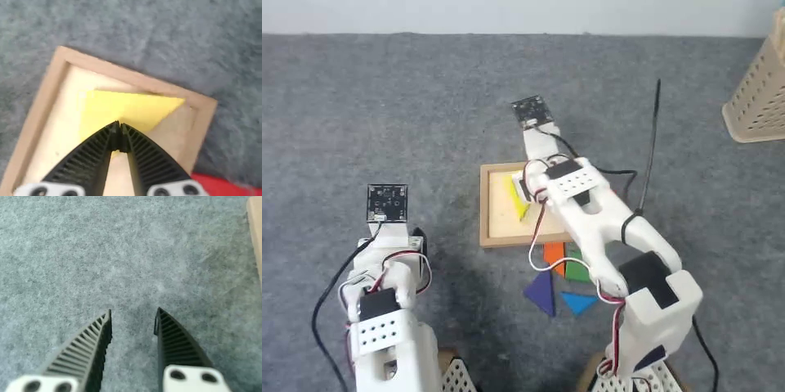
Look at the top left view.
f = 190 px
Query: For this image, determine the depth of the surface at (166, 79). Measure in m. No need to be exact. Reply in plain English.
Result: The z-distance from the camera to the surface at (166, 79) is 0.13 m.
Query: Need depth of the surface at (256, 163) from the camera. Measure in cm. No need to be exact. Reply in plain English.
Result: The distance between the lens and the surface at (256, 163) is 13 cm.
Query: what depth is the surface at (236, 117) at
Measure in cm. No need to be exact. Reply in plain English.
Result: In camera coordinates, the surface at (236, 117) has a depth of 13 cm.
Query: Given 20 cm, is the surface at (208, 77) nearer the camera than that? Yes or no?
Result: Yes
